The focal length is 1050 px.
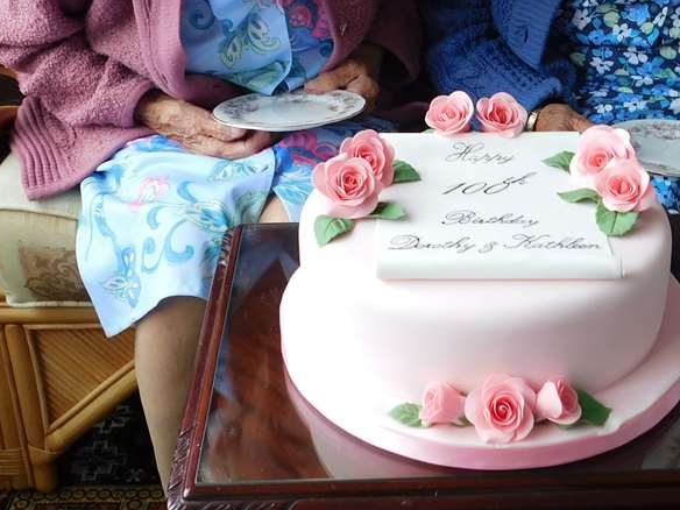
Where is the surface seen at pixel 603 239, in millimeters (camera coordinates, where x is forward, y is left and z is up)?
(895, -226, 14)

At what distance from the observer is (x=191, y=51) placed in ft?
4.96

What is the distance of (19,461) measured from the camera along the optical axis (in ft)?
5.78

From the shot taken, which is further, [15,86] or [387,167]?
[15,86]

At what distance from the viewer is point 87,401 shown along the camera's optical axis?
1.68 m

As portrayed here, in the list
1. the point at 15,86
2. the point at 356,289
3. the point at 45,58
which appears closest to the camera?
the point at 356,289

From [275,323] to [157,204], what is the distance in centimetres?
38

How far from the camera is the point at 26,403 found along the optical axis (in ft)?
5.56

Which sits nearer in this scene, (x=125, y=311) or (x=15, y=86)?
(x=125, y=311)

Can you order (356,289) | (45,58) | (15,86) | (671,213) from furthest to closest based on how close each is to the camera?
(15,86)
(45,58)
(671,213)
(356,289)

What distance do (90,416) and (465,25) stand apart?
32.7 inches

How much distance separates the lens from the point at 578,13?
5.06 feet

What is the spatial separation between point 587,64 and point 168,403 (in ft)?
2.59

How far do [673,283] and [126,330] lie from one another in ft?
2.59

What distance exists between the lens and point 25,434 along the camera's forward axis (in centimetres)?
174

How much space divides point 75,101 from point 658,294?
96 cm

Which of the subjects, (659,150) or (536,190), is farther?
(659,150)

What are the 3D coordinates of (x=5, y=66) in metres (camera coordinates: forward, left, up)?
(1.54, 0.49, 0.28)

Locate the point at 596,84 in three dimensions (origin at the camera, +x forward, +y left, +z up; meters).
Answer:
(1.58, -0.40, 0.26)

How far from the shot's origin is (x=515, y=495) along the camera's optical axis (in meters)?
0.87

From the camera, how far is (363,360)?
923 mm

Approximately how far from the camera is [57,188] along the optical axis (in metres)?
1.48

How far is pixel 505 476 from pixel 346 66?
32.0 inches
